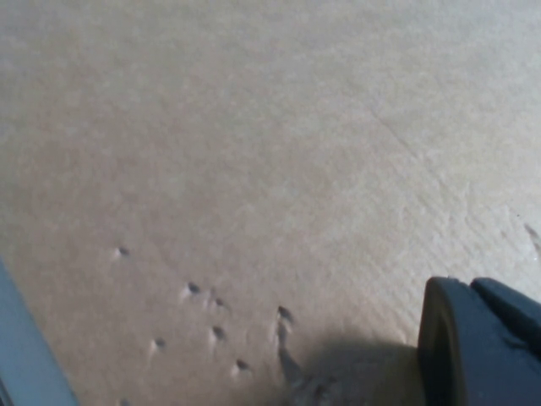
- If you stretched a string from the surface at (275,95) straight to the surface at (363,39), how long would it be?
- 5.4 cm
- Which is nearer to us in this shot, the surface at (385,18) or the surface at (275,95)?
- The surface at (275,95)
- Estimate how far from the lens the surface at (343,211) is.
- 14.1 cm
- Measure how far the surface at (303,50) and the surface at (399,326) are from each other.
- 9.9 cm
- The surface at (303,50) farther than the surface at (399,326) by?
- 5.0 cm
